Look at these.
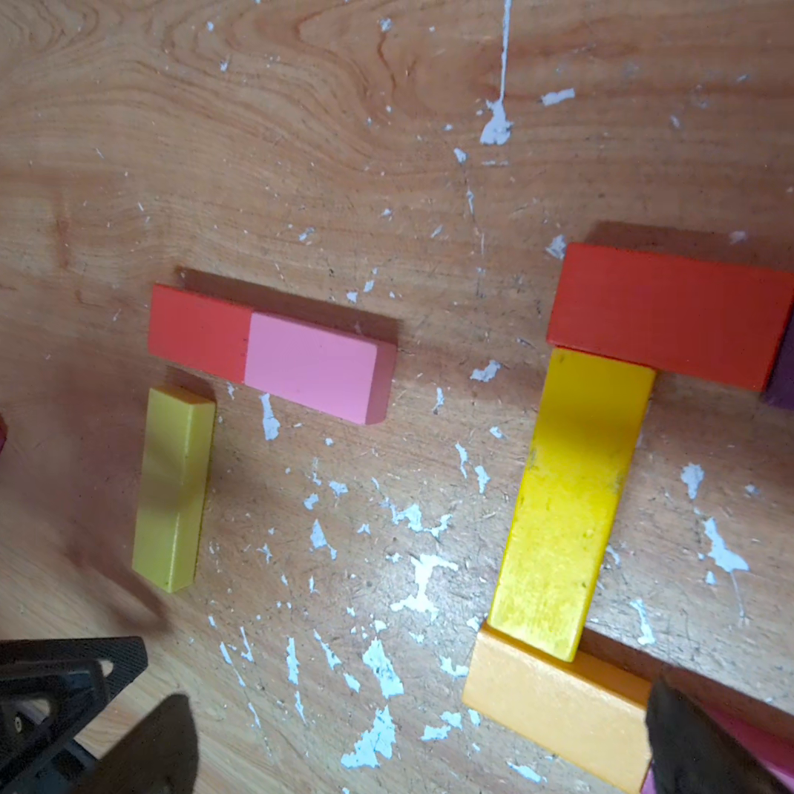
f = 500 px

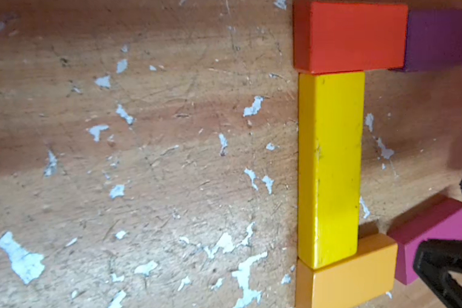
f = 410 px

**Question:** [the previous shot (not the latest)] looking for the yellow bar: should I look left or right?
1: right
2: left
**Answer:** 1

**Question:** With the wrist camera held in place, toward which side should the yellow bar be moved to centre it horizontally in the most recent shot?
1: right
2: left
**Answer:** 2

